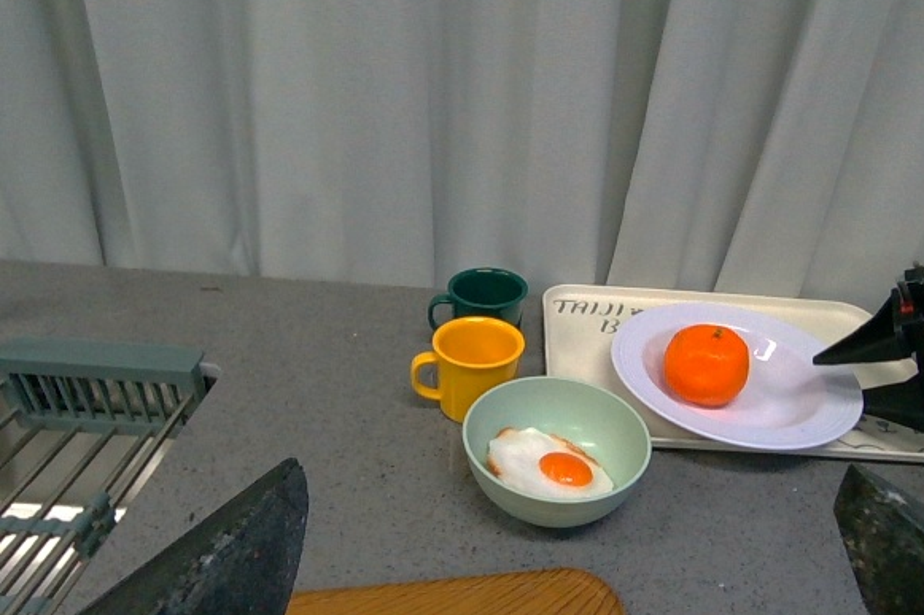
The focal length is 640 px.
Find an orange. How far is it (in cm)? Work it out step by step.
Location: (705, 356)
Endpoints: (663, 365), (748, 365)
Size in the image = 748 - 663 = 85 px
True size ≈ 7.1 cm
Depth = focal length * true size / size in the image = 640 * 7.1 / 85 = 53.5 cm
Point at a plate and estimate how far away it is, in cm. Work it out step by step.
Location: (797, 404)
Endpoints: (613, 345), (860, 407)
Size in the image = sqrt((860 - 613)^2 + (407 - 345)^2) = 255 px
True size ≈ 21.6 cm
Depth = focal length * true size / size in the image = 640 * 21.6 / 255 = 54.2 cm
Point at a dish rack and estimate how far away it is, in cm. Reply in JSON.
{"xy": [93, 412], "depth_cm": 61.8}
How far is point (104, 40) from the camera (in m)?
0.598
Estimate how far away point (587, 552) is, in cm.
43.2
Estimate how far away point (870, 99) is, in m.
0.615
